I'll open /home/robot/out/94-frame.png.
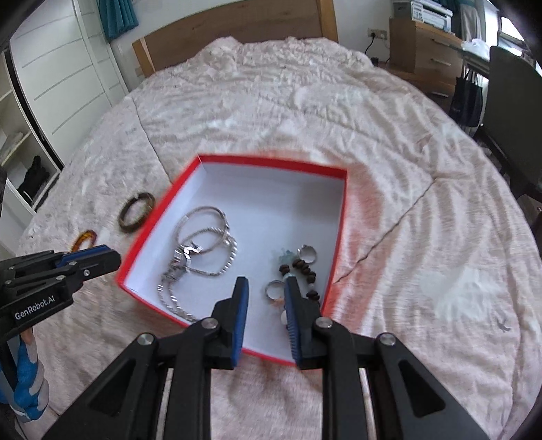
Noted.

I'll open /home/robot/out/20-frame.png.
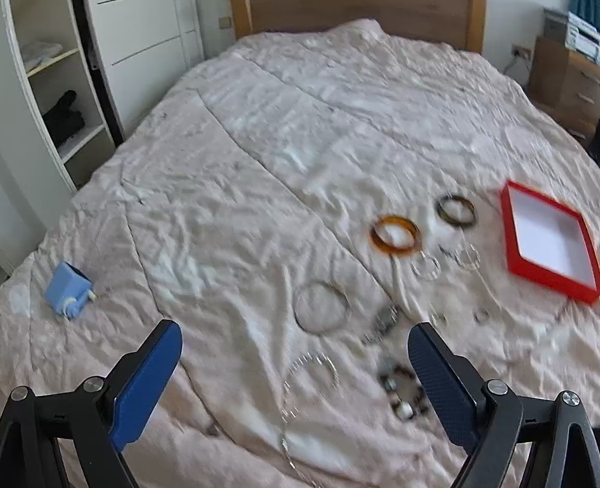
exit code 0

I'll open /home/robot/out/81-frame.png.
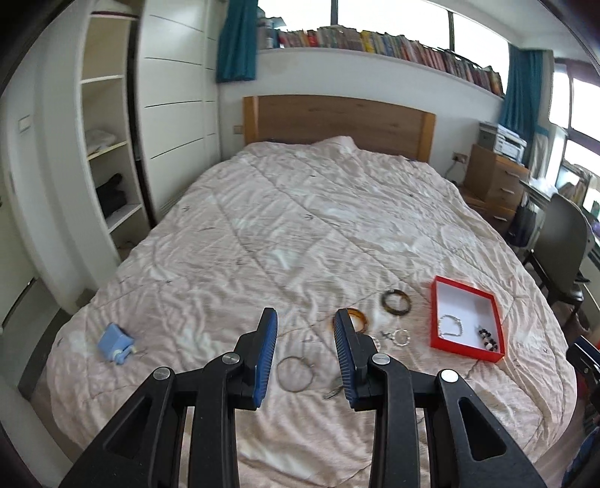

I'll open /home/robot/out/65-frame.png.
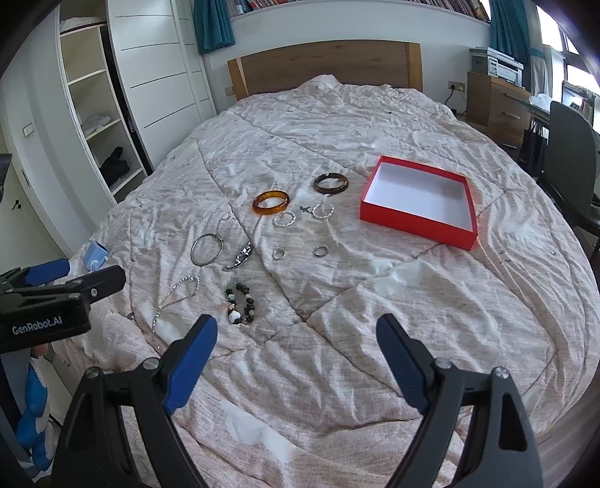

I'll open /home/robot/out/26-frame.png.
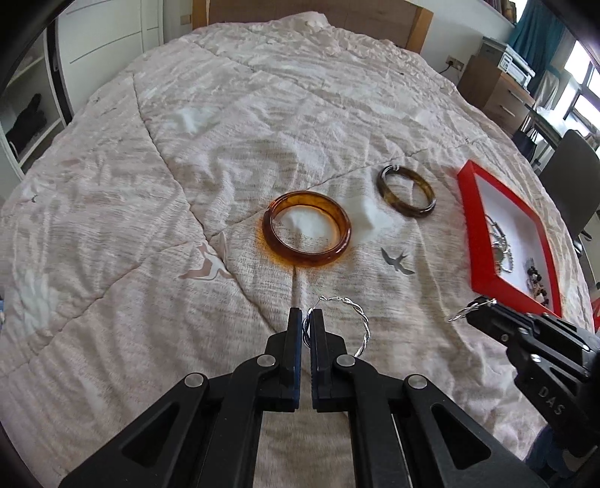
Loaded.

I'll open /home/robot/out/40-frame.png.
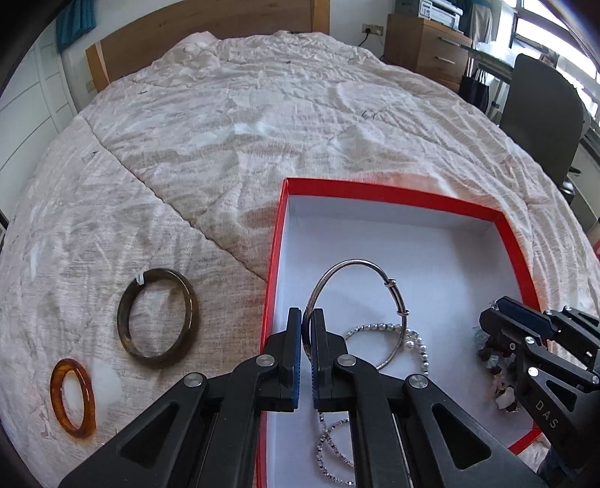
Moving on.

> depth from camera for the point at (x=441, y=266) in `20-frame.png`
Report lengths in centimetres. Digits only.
38.0
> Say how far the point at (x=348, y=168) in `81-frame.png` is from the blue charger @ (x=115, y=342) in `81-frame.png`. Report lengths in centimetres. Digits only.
131.2
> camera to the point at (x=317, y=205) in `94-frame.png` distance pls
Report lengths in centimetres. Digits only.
24.4
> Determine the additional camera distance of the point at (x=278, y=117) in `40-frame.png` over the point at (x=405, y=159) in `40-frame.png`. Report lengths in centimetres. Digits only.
8.4
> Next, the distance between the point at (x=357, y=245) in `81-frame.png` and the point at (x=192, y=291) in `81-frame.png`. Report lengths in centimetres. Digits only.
48.2
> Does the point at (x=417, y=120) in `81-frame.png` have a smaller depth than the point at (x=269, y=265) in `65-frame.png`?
No.
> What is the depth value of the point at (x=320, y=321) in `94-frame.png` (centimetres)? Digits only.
7.3
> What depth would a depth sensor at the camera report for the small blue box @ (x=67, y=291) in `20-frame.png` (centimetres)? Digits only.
36.4
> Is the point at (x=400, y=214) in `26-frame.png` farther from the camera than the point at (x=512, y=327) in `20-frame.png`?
No.
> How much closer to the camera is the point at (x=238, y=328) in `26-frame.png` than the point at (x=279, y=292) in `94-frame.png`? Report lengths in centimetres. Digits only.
4.1
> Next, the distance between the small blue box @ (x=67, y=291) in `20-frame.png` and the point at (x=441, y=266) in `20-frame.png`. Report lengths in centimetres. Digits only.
57.3
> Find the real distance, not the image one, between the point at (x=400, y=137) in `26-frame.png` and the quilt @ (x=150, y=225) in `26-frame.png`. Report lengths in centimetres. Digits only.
35.3
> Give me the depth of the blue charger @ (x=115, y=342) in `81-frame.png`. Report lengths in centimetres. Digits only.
35.0
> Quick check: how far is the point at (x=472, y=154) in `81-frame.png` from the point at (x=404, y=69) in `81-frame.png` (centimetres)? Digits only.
96.0
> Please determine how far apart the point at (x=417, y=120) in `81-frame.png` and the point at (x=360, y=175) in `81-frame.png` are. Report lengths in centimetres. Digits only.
90.8
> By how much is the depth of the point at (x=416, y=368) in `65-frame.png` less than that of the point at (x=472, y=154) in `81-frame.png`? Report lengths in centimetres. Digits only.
146.9
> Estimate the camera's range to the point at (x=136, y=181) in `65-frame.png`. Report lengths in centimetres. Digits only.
118.3
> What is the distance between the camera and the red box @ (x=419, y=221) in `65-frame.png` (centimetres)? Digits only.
31.9
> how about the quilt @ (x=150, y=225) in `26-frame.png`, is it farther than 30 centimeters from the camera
No.
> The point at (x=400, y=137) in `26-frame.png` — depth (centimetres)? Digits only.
30.5
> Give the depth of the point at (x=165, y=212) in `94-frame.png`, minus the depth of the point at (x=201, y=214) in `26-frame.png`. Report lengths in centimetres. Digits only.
5.3
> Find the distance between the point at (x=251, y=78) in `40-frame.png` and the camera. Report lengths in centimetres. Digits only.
44.2
